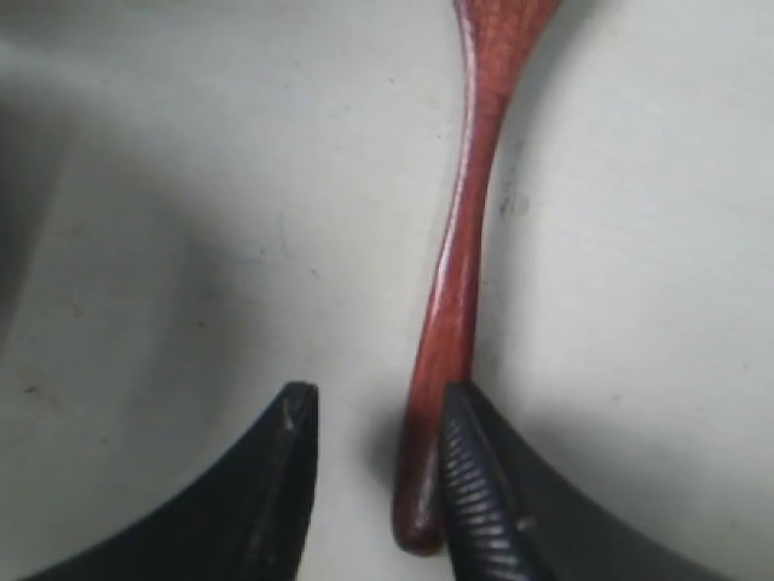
The axial distance from the jaws to the brown wooden stick is three centimetres.
In this image, the brown wooden stick sits on the gripper's right.
